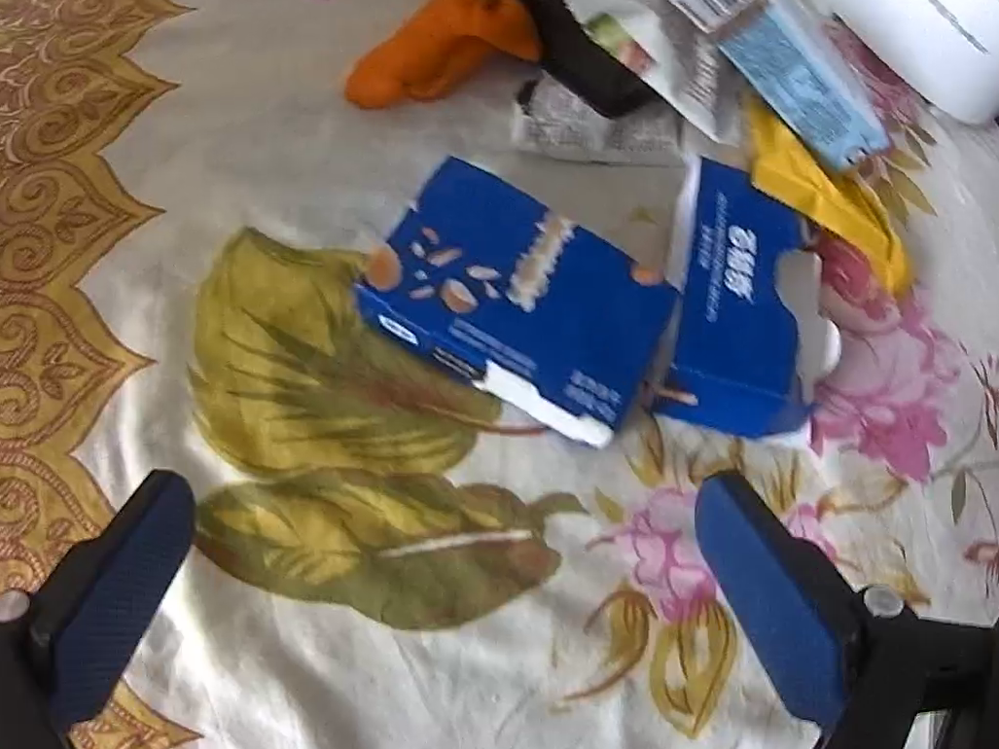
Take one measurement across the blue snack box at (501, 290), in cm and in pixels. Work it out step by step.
Physical size ~ 8.8 cm
Opposite edges: (395, 229), (645, 374)
Apparent size = sqrt((645 - 395)**2 + (374 - 229)**2) = 289 px
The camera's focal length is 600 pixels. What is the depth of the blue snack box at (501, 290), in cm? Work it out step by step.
Distance from the camera = focal length * physical size / apparent size = 600 * 8.8 / 289 = 18.3 cm
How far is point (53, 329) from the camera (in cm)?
17.6
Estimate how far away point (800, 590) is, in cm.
6.9
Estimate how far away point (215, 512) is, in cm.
16.3
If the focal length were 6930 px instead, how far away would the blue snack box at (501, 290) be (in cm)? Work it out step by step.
Distance from the camera = focal length * physical size / apparent size = 6930 * 8.8 / 289 = 211.0 cm
